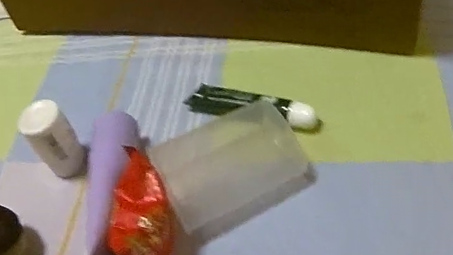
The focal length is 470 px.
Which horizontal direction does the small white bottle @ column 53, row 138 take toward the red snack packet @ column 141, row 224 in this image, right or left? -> Right.
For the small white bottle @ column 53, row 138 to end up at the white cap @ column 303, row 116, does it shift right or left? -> Right.
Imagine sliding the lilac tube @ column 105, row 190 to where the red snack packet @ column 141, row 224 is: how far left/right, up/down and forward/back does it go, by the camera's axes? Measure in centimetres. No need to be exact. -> Right by 2 centimetres, down by 1 centimetre, back by 2 centimetres.
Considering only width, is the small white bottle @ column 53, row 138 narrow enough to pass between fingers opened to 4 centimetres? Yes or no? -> Yes.
